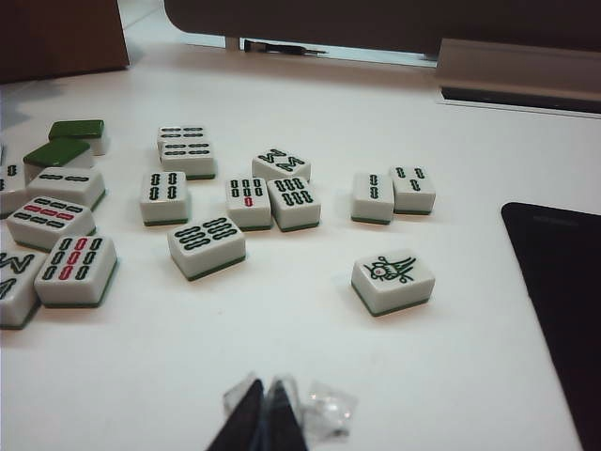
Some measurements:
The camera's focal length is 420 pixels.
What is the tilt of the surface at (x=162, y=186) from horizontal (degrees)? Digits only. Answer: 1
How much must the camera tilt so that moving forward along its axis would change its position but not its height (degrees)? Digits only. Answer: 37
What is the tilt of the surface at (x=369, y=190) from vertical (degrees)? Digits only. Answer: 89
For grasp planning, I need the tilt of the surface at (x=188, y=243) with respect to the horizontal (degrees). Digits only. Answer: 1
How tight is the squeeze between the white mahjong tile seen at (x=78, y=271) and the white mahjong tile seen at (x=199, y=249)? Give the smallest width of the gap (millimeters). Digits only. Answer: 33
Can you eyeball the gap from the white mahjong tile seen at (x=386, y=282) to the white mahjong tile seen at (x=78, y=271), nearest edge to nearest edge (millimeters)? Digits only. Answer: 154
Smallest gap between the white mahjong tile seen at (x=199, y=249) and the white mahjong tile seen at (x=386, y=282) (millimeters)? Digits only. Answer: 75
